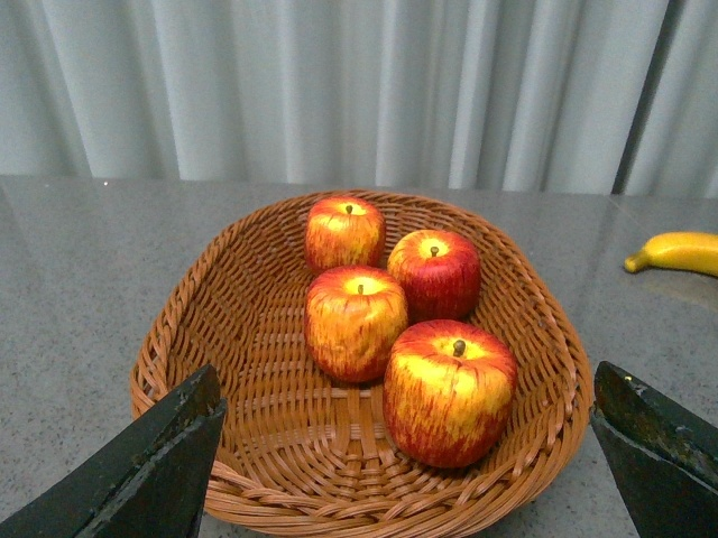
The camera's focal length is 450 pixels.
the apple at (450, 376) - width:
6 centimeters.
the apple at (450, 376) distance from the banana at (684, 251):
38 centimeters.
